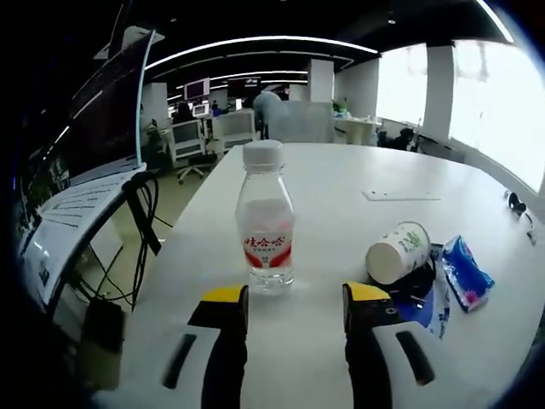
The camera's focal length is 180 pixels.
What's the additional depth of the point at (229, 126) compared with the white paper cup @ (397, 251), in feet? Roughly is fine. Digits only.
6
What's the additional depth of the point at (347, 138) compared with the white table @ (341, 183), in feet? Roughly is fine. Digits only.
12
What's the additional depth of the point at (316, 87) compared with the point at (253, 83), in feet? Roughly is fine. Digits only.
6
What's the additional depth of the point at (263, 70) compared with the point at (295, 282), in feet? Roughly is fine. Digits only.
14
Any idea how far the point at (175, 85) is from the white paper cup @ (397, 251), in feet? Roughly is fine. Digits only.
21
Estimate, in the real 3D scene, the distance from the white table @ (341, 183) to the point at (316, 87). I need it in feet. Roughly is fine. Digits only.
18
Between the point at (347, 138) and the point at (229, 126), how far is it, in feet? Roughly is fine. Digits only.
10
